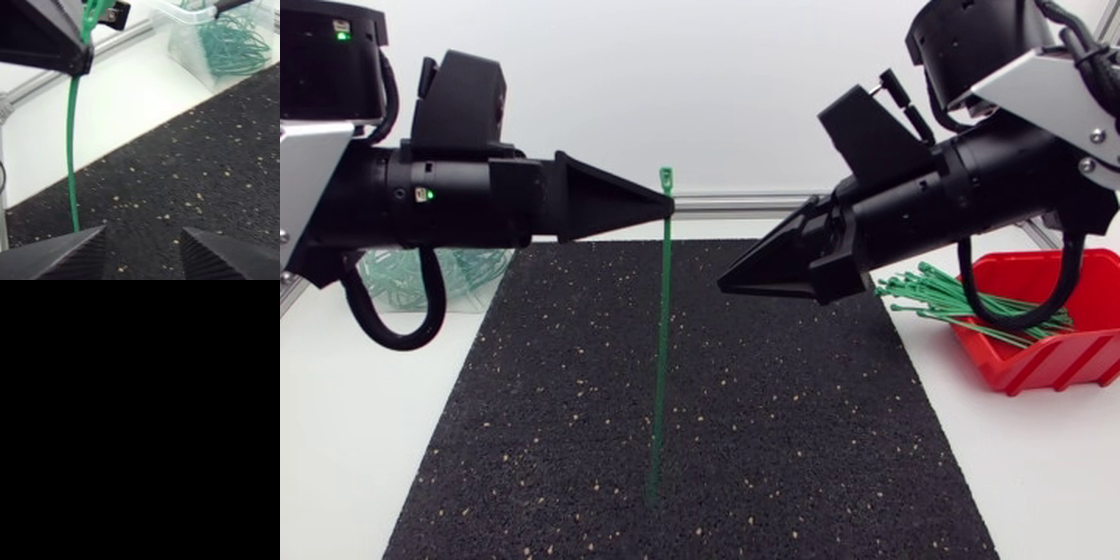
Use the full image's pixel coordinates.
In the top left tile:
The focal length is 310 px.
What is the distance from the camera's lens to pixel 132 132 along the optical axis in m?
0.547

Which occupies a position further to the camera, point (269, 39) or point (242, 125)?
point (269, 39)

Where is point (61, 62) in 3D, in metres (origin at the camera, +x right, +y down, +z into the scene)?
(-0.028, -0.028, 0.107)

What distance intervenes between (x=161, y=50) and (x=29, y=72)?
0.347 metres

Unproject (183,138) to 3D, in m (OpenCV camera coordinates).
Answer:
(0.067, -0.003, 0.485)

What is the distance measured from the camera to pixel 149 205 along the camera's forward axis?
1.371ft

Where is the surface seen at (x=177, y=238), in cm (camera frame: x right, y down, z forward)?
(4.6, 12.1, 36.9)

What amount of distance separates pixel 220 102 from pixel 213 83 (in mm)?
48

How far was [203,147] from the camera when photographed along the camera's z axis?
18.03 inches

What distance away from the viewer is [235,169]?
0.412m

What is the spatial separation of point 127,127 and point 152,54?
0.251 m

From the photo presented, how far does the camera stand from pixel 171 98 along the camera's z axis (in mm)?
584

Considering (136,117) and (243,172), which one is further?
(136,117)

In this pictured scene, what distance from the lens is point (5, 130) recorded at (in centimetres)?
71.2

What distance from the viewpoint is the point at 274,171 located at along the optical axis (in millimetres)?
388

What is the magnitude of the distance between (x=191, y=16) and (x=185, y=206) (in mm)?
266

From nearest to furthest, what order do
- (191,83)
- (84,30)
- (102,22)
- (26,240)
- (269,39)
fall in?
(84,30) → (102,22) → (26,240) → (269,39) → (191,83)

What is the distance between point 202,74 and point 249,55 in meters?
0.095

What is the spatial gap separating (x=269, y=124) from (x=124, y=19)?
0.324 m

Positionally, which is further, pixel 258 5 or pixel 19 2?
pixel 258 5

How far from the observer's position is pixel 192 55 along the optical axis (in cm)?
54.3

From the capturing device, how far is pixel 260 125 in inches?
17.75

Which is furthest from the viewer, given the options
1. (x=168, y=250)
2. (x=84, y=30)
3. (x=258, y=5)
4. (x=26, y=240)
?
(x=258, y=5)
